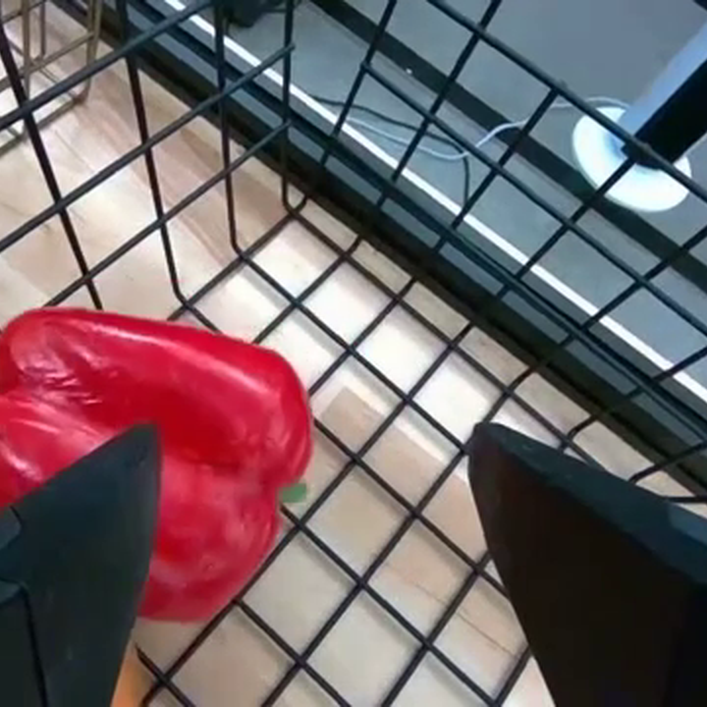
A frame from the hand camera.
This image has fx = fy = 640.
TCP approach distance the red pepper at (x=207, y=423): 1.0 inches
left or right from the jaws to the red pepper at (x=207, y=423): left
